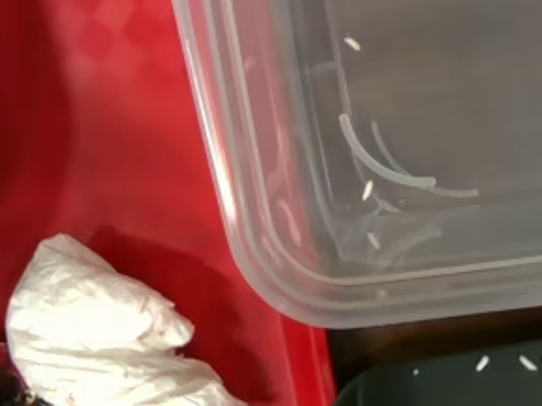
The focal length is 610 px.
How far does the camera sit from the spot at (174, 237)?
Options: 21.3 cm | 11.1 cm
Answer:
21.3 cm
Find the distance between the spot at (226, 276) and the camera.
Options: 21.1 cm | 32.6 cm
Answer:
21.1 cm
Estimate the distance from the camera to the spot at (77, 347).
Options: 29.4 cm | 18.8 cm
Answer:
18.8 cm
